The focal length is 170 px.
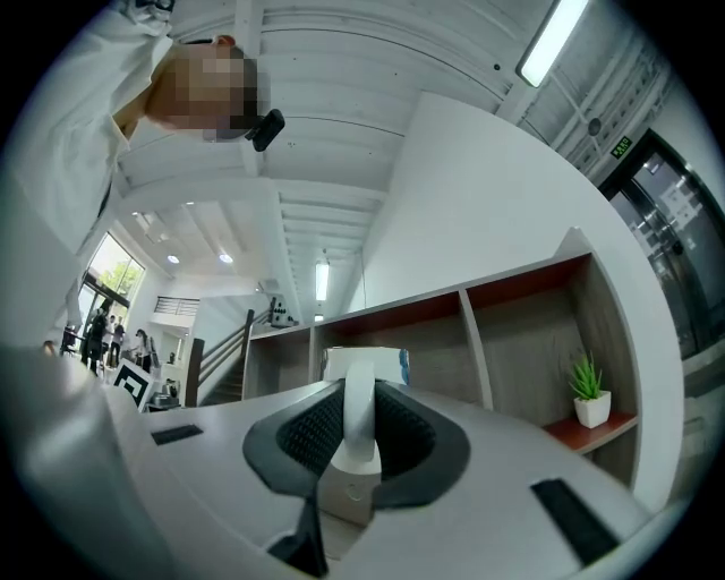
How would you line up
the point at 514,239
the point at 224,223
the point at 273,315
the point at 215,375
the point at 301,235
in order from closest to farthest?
the point at 514,239 → the point at 301,235 → the point at 215,375 → the point at 224,223 → the point at 273,315

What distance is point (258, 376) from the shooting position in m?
0.49

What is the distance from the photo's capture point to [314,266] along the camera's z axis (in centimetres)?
279.9

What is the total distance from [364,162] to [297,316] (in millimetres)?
3788

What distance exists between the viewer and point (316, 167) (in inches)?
54.70

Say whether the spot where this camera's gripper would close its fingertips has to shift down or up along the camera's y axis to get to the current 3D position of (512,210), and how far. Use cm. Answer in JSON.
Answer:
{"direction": "up", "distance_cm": 31.4}

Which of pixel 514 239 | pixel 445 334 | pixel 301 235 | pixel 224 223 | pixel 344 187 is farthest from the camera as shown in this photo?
pixel 224 223

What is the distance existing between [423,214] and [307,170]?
1227 mm

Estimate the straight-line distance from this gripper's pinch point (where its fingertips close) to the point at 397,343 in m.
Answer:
0.31

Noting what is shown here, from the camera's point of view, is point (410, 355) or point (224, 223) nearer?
point (410, 355)

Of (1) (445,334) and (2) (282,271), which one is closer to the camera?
(1) (445,334)

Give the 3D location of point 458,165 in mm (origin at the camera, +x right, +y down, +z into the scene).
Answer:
(437, -590, 617)

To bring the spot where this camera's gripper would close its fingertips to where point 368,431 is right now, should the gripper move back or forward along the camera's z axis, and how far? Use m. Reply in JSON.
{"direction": "back", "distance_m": 0.021}

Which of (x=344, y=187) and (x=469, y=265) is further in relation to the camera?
(x=344, y=187)

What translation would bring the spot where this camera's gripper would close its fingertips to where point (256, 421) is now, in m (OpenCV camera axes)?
(-0.036, -0.002, -0.054)

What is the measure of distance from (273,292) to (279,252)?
15.773 ft

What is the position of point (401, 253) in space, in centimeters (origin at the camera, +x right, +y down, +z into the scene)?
(27.6, -29.3, 119.3)

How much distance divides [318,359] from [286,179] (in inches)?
63.54

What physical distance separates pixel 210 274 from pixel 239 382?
4000mm

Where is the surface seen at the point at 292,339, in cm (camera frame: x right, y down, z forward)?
(-21.4, 13.8, 48.7)

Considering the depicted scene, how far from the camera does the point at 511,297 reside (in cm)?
27.4

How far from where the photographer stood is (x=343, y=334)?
0.44 meters

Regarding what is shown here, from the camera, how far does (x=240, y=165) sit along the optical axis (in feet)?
3.98

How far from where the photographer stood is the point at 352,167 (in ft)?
4.68

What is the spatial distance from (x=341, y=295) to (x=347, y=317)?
345.5 cm

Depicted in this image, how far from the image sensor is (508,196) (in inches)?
16.04

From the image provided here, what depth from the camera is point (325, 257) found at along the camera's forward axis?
262.4 centimetres
